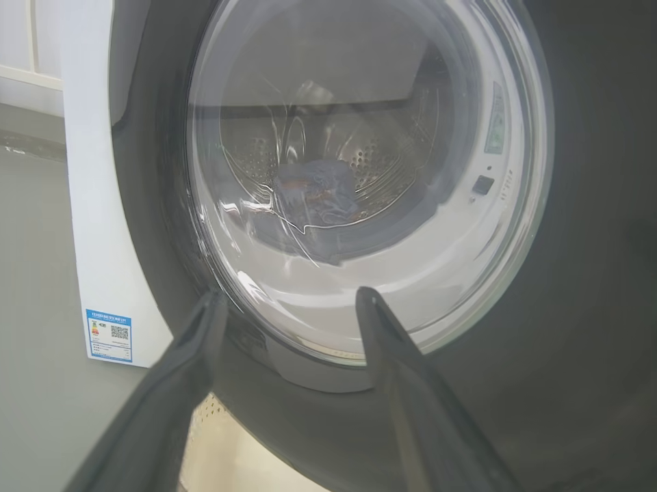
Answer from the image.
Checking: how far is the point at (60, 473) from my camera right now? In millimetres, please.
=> 383
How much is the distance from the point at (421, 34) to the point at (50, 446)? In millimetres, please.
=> 696
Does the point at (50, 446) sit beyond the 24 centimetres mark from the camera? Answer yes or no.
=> yes
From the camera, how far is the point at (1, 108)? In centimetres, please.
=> 105
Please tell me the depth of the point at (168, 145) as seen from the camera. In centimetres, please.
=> 34
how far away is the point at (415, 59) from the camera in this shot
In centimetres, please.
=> 37
